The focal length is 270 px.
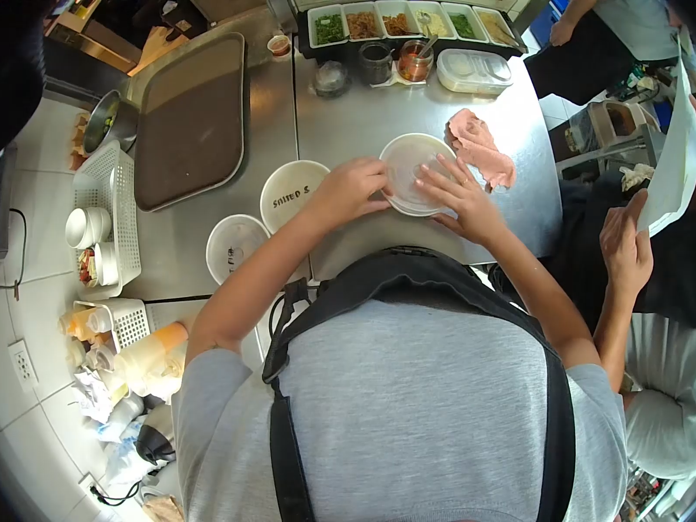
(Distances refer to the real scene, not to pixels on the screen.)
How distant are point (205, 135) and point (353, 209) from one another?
16.87 inches

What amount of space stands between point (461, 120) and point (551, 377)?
0.50m

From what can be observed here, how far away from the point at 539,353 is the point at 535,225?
0.43m

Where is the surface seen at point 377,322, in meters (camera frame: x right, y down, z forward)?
(0.022, 0.046, 0.198)

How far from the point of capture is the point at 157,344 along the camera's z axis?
1.494ft

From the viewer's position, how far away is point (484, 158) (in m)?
0.43

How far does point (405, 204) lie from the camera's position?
40.3 centimetres

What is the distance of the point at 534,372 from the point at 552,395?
25mm

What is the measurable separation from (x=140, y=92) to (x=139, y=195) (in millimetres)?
344

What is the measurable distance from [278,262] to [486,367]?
0.904 ft

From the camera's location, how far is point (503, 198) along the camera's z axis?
1.530 feet

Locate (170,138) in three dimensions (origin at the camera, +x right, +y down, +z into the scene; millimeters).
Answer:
(-446, -310, 510)

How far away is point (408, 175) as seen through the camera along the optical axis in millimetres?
398

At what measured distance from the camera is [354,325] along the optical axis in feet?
0.64

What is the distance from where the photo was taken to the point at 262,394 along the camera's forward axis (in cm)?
17.9

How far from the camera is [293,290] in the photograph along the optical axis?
0.22 meters

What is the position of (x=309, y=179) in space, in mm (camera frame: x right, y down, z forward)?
(-62, -133, 420)

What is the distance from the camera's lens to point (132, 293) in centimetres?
51.5
